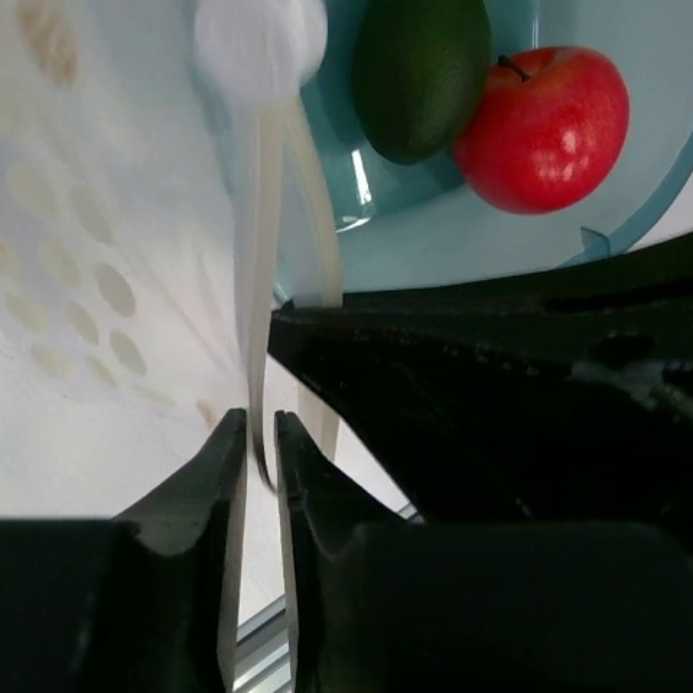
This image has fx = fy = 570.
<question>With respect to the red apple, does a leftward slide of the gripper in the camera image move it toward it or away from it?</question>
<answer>Away from it</answer>
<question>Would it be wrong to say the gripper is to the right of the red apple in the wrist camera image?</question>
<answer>Yes</answer>
